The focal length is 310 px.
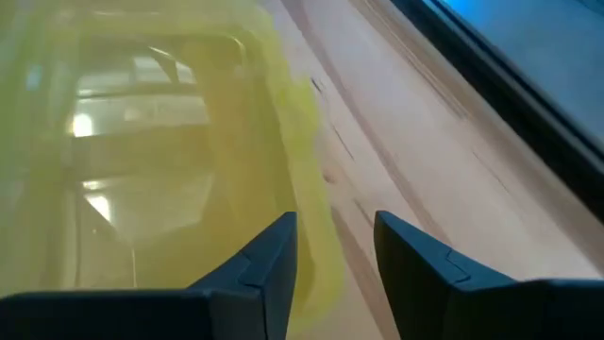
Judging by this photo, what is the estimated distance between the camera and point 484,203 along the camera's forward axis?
169 mm

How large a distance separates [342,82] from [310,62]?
0.030 meters

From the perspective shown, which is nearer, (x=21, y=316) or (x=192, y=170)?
(x=21, y=316)

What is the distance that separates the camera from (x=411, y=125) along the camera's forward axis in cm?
19.6

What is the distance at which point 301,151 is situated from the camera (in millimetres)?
178

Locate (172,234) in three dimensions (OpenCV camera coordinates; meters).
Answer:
(-0.065, 0.030, 0.146)

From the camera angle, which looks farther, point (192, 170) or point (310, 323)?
point (192, 170)

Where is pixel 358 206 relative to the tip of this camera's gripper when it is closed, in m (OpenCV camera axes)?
(0.016, 0.000, 0.053)

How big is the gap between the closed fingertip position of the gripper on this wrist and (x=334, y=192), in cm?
5.7

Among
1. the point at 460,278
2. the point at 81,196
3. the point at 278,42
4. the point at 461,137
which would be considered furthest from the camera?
the point at 278,42

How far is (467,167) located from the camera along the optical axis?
0.181 meters

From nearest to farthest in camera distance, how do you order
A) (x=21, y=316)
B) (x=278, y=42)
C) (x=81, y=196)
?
(x=21, y=316)
(x=81, y=196)
(x=278, y=42)

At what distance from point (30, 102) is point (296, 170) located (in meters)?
0.165

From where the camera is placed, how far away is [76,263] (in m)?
0.135

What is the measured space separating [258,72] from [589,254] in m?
0.218

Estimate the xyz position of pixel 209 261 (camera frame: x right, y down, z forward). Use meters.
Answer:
(-0.045, 0.041, 0.140)

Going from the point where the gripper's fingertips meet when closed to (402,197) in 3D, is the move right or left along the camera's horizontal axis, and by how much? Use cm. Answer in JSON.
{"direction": "right", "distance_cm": 4.1}

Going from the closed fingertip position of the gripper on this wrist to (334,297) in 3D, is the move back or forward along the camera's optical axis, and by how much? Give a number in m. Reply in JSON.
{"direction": "forward", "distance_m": 0.027}

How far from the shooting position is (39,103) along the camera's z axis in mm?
182

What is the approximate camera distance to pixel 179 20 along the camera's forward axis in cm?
23.8

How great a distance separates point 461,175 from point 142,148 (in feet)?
0.600

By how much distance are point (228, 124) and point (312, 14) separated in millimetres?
134

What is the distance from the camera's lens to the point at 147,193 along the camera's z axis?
0.512 ft

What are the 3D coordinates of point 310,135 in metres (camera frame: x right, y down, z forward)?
(0.002, -0.021, 0.185)

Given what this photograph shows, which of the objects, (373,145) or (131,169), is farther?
(373,145)

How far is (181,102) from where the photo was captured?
0.192 meters

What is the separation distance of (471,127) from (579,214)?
0.075 meters
